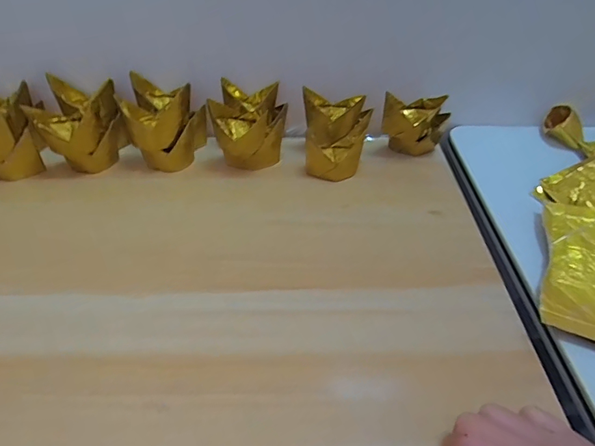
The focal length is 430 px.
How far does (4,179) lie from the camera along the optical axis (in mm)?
406

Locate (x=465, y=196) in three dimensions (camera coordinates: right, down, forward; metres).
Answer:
(0.156, -0.024, 0.403)

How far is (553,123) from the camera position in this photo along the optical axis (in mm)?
460

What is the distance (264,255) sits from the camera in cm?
34.7

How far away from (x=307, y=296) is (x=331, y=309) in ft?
0.064

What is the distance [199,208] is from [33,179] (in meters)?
0.163

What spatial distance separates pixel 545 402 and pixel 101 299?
29.8cm

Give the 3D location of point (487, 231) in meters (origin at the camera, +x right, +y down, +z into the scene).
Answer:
(0.164, 0.008, 0.373)

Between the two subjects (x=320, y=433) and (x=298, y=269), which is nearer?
(x=320, y=433)

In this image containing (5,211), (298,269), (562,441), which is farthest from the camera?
(5,211)

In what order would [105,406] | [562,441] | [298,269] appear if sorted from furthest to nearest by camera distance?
[298,269]
[105,406]
[562,441]

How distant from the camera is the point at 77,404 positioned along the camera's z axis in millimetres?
256

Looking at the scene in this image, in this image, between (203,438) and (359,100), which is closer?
(203,438)

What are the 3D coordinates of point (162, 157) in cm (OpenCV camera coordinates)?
(-12.6, -6.1, 40.6)

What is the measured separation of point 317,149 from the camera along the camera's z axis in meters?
0.395

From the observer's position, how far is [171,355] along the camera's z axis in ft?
0.913

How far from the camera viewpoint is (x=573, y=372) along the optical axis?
0.274 m

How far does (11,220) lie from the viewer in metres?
0.379

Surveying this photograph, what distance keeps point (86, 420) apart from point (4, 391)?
0.057 metres

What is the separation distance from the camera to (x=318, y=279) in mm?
325

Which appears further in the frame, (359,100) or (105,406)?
(359,100)

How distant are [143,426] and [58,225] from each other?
211 millimetres

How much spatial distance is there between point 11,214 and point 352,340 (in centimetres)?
31.6
